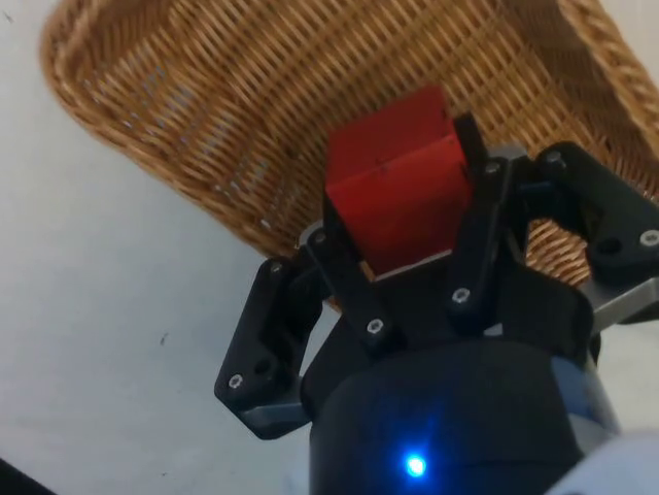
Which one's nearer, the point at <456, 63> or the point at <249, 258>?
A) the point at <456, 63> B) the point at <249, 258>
A
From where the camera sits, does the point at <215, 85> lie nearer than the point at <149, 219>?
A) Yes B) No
A
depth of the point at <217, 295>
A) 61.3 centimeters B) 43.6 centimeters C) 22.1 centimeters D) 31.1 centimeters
B
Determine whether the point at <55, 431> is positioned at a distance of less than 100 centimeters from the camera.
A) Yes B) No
A
